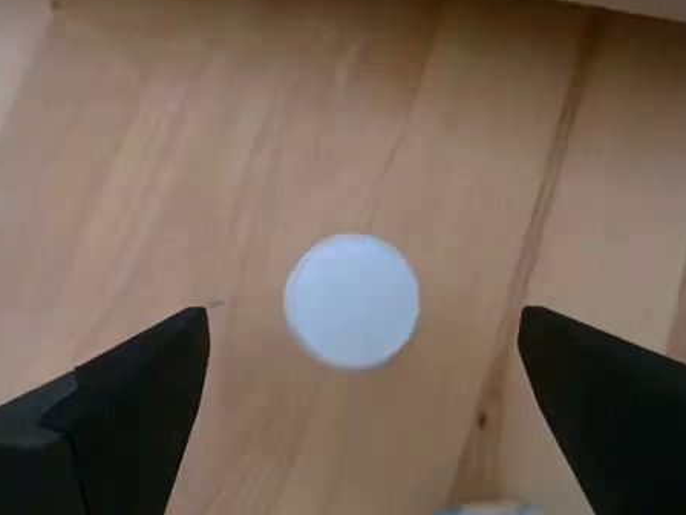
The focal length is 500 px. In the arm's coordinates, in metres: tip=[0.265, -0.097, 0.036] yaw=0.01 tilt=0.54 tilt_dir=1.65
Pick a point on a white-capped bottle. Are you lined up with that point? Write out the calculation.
White-capped bottle: pixel (351, 301)
Spot straight below the gripper: (360, 331)
Gap right in the image: about -0.002 m
Gap up in the image: about 0.006 m
Image right, in the arm's axes = (cos(yaw), sin(yaw)) = (cos(0.01), sin(0.01)) = (1.000, 0.010)
Image up, in the arm's axes = (-sin(yaw), cos(yaw)) = (-0.010, 1.000)
Move = gap right * image right + gap up * image up = -0.002 * (1.000, 0.010) + 0.006 * (-0.010, 1.000) = (-0.002, 0.006) m
New position = tip + move = (0.265, -0.097) + (-0.002, 0.006) = (0.263, -0.091) m
Distance to move = sqrt((-0.002)^2 + 0.006^2) = 0.006 m
Lined up (within 0.02 m)? 0.006 < 0.02, so yes
